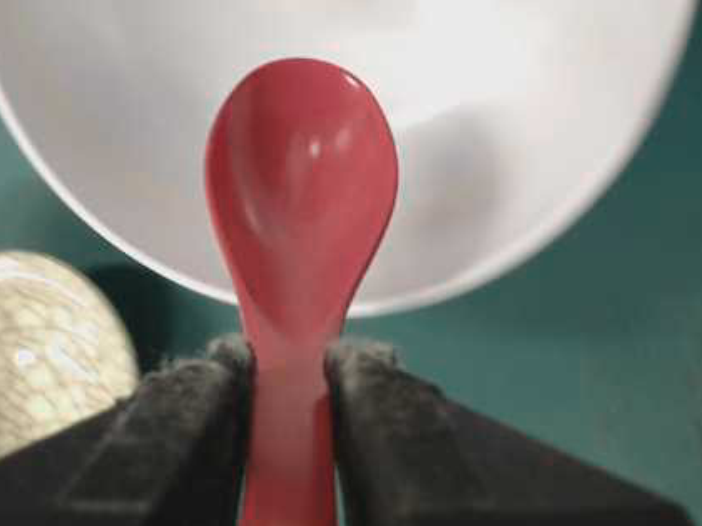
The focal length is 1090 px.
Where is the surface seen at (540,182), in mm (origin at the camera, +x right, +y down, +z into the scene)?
(41, -17, 240)

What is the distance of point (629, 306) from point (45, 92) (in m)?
0.159

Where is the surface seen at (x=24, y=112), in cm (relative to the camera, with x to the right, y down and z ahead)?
(-7.4, -3.4, 24.3)

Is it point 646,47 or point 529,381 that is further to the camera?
point 529,381

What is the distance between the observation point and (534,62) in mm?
261

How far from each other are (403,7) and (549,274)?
80 millimetres

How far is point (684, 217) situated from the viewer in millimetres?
287

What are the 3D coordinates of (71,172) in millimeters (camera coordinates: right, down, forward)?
(-64, -21, 246)

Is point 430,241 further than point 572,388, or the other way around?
point 572,388

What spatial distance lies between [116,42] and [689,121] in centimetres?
14.6

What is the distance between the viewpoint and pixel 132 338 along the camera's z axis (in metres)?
0.313

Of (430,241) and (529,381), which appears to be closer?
(430,241)

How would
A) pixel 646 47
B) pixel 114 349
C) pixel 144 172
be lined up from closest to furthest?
1. pixel 646 47
2. pixel 144 172
3. pixel 114 349

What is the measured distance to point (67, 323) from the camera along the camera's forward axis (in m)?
0.301

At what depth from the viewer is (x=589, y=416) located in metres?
0.298

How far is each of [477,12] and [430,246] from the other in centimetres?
6.5

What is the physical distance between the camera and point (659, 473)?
0.298m

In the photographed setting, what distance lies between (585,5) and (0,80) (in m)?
0.132

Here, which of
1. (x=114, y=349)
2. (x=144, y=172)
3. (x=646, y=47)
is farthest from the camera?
(x=114, y=349)

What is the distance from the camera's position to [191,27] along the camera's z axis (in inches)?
11.00

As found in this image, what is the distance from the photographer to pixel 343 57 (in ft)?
0.927

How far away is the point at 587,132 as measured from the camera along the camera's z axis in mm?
236

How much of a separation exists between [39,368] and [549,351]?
14.5cm
